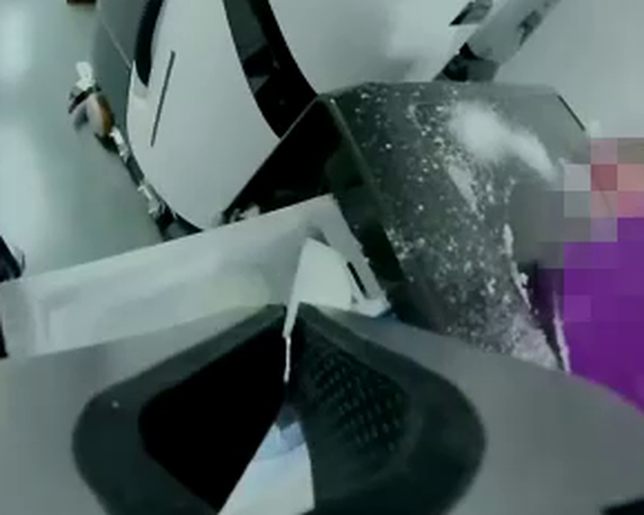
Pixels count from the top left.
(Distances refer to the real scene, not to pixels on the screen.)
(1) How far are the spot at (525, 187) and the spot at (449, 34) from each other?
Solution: 312mm.
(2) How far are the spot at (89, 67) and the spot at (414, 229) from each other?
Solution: 1134mm.
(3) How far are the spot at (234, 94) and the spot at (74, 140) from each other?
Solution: 684mm.
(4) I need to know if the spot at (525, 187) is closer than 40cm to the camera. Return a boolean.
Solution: True
